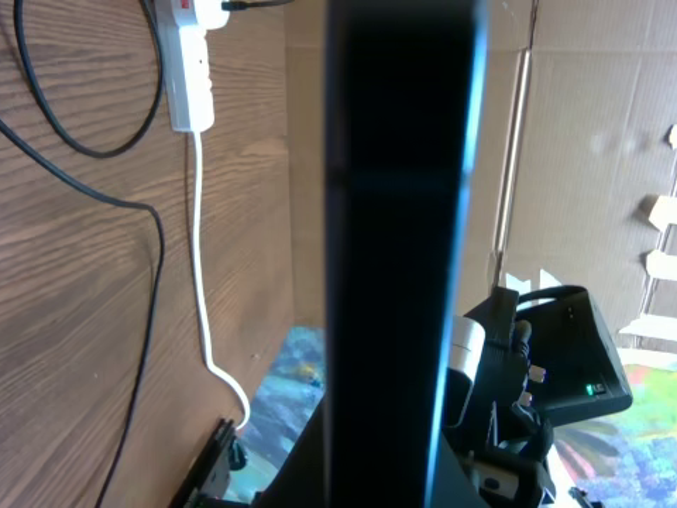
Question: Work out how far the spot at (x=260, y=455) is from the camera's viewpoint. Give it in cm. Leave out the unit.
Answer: 122.3

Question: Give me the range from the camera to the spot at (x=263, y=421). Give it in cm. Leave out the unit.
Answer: 118.3

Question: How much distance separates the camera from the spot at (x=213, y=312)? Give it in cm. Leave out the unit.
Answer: 62.0

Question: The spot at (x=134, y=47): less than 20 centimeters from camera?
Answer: no

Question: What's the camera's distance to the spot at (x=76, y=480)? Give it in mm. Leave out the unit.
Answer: 381

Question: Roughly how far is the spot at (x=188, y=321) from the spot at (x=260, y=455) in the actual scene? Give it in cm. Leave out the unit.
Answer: 80.9

